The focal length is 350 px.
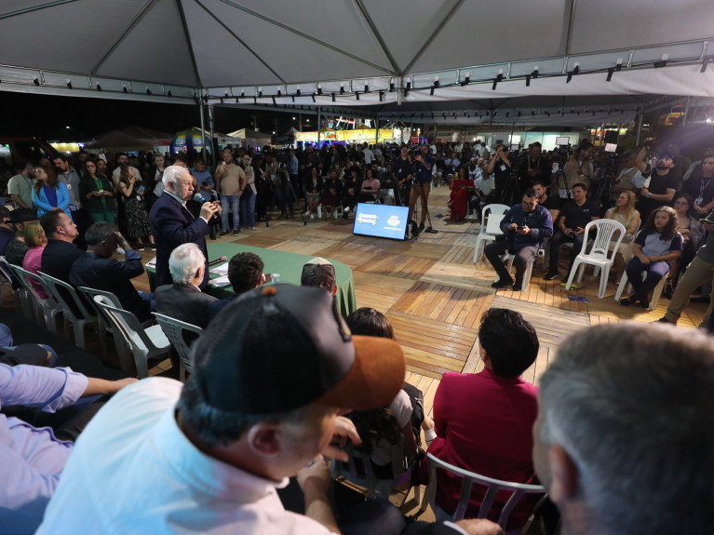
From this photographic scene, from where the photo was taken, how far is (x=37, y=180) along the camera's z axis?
5145 millimetres

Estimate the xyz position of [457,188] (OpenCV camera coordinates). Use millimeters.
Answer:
(2517, -1998, 9074)

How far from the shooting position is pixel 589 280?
5592mm

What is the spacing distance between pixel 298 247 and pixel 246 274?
4498mm

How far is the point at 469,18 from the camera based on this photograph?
15.4 feet

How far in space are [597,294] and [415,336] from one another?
117 inches

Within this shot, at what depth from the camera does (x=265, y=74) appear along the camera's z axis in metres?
7.14

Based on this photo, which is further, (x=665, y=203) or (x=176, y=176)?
(x=665, y=203)

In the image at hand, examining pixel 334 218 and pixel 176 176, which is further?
pixel 334 218

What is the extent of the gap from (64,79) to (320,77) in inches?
174

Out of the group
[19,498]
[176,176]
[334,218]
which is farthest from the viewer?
[334,218]

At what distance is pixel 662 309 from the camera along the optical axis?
4.69m

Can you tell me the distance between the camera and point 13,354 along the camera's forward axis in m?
1.91

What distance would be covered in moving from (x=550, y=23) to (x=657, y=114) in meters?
12.2

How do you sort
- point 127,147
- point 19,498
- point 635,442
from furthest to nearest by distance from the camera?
point 127,147 → point 19,498 → point 635,442

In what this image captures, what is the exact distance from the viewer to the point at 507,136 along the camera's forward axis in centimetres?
2723

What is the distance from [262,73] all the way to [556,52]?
5.22 metres

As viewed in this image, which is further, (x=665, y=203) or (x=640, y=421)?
(x=665, y=203)

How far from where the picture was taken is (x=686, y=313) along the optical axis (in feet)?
15.3

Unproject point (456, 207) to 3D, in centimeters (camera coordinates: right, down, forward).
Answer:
(250, -151, 909)

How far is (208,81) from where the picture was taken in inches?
305

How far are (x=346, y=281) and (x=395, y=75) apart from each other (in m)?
4.42

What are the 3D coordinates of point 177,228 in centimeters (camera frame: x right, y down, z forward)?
(-155, -34, 298)
